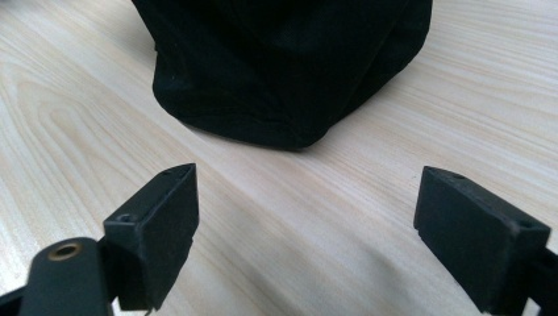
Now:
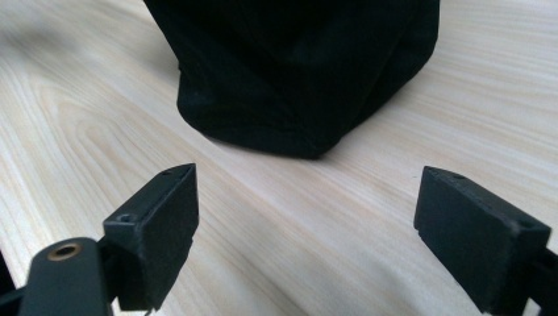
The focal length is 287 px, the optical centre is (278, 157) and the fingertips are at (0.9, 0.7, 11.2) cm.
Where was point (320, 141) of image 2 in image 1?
[306, 133]
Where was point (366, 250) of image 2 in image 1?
[351, 248]
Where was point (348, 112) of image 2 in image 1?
[335, 103]
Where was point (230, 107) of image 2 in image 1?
[210, 93]
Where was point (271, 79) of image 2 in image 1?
[255, 65]
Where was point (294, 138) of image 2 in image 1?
[278, 129]
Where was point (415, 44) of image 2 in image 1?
[407, 34]
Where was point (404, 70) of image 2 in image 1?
[394, 61]
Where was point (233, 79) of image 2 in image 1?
[213, 63]
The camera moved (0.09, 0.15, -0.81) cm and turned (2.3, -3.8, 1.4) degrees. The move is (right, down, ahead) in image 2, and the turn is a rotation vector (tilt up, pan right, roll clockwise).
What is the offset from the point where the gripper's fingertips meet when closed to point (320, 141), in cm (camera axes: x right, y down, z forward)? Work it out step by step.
Match in image 1: (306, 133)
Lens distortion: small
Without the rotation = (306, 133) rotated by (-2.3, 3.8, -1.4) degrees = (325, 144)
Disparity in x = 325 - 320 = 5 px, too small to triangulate
Depth: about 14.7 cm
Right of the camera = (x - centre x) * depth / focal length = (320 - 278) * 14.7 / 287 = 2.2 cm
Down from the camera = (y - centre y) * depth / focal length = (141 - 157) * 14.7 / 287 = -0.8 cm
Offset = (right, down, depth) - fingertips = (2.2, -0.8, 14.7) - (0.9, 0.7, 11.2) = (1.3, -1.5, 3.5) cm
Between the fingers? no
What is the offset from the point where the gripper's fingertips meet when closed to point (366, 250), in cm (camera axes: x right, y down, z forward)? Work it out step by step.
Match in image 1: (351, 248)
Lens distortion: small
Without the rotation = (351, 248) rotated by (-2.3, 3.8, -1.4) degrees = (375, 261)
Disparity in y = 261 - 250 = 11 px
Pixels from centre = 261 - 157 = 104 px
Depth = (focal length * move down - pixels from centre * move ahead) / disparity = (287 * 0.15 - 104 * (-0.81)) / 11 = (43.05 - (-84.24)) / 11 = 127.29 / 11 = 11.6 cm
Right of the camera = (x - centre x) * depth / focal length = (366 - 278) * 11.6 / 287 = 3.6 cm
Down from the camera = (y - centre y) * depth / focal length = (250 - 157) * 11.6 / 287 = 3.8 cm
Offset = (right, down, depth) - fingertips = (3.6, 3.8, 11.6) - (0.9, 0.7, 11.2) = (2.7, 3.1, 0.4) cm
Between the fingers? no
